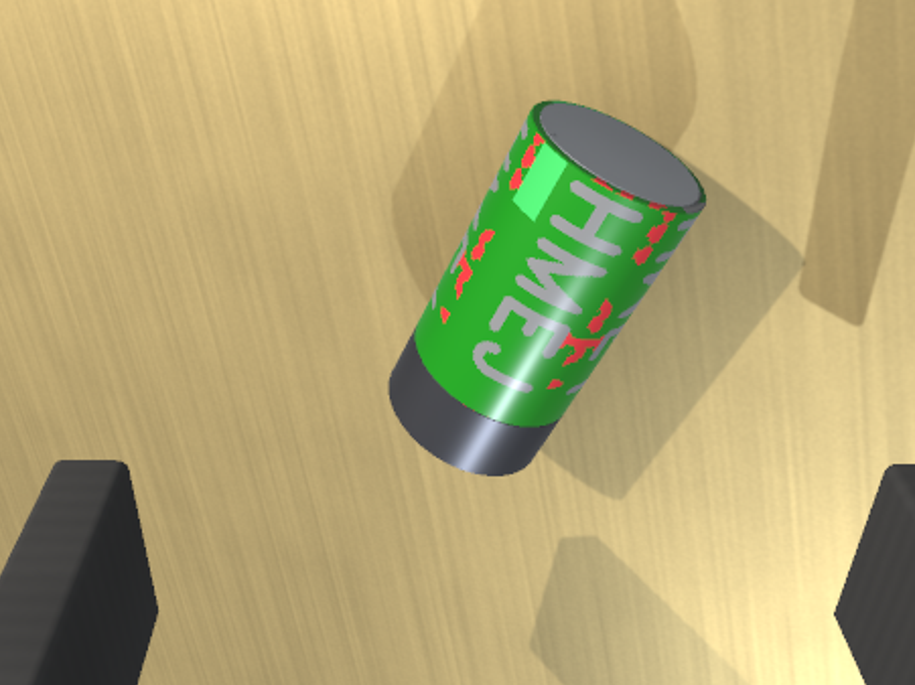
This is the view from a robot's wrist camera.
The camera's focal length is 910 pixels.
Q1. pointing line of jaws within 0.04 meters of the battery
Return a boolean.
A1. true

Q2. Where does the surface at (x=621, y=126) lie vertically with respect to the gripper's line of approach, according to the wrist camera? Measure in m.
A2. 0.04 meters up

Q3. Looking at the gripper, is the surface at (x=631, y=92) off to its left or its right?
A3. right

Q4. What lateral correction lines the TCP up with the surface at (x=621, y=126)? Measure in m.
A4. 0.02 meters to the right

Q5. What advance is still needed to bring the fingertips level with the battery? Measure in m.
A5. 0.02 meters

Q6. wrist cam says up or down from the tool axis for the surface at (x=631, y=92)?
A6. up

